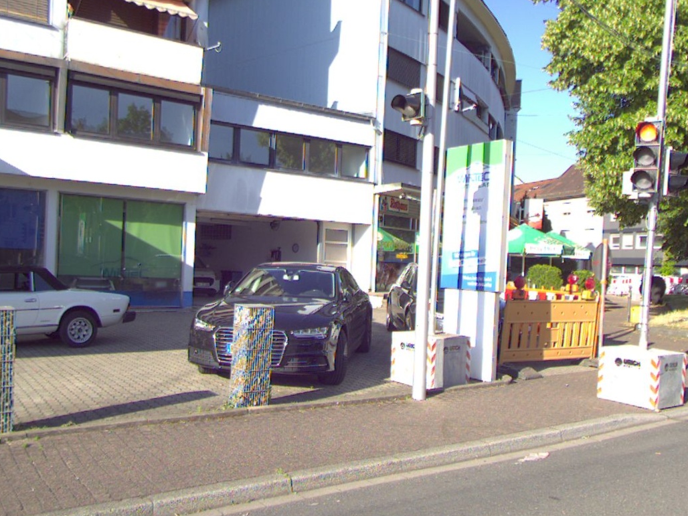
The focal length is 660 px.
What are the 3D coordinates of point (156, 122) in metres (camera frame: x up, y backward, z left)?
(3.97, -19.87, 5.73)

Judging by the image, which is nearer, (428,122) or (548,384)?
(428,122)

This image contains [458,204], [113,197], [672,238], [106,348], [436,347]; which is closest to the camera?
[436,347]

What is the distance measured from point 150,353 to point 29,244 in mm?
8043

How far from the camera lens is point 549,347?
1051cm

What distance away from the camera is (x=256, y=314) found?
644cm

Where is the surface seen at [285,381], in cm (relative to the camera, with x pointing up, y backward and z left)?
(-142, -780, 71)

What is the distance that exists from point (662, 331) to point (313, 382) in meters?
10.9

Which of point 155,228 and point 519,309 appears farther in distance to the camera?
point 155,228

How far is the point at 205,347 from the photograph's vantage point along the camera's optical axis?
761 cm

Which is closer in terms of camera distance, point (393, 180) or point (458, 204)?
point (458, 204)

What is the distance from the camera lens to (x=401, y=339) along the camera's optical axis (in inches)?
331

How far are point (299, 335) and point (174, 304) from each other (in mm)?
10716

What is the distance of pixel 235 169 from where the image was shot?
62.0 ft

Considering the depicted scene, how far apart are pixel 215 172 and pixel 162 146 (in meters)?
2.05

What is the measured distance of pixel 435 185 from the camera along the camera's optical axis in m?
8.41

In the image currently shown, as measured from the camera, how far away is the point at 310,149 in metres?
23.4

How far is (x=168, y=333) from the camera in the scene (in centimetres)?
1161

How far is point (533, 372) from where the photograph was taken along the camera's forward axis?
951cm

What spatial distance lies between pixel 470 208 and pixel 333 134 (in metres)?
12.5

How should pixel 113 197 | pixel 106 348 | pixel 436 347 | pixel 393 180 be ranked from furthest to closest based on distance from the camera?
pixel 393 180
pixel 113 197
pixel 106 348
pixel 436 347

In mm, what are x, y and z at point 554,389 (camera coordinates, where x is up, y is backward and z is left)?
(-1548, -8252, -2573)

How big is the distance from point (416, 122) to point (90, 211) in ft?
38.6
